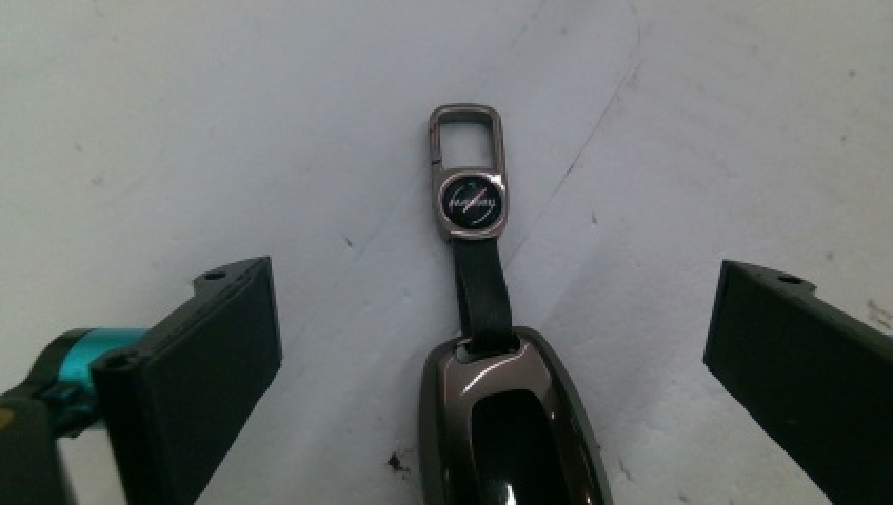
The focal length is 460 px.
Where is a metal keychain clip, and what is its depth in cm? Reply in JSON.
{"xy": [470, 188], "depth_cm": 12.4}
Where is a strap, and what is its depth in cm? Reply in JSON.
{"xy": [485, 310], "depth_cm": 11.2}
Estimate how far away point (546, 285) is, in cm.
12.8
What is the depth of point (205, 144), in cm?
12.9
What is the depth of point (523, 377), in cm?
10.4
